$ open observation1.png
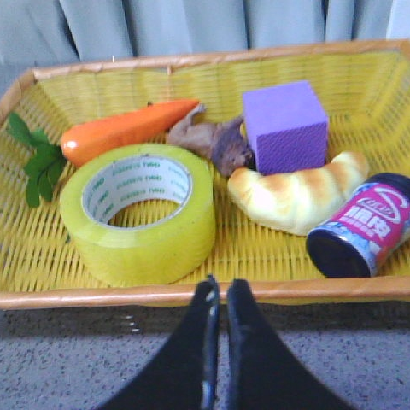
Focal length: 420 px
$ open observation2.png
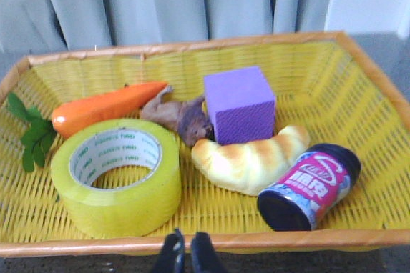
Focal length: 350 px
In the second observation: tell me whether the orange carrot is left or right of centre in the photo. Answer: Left
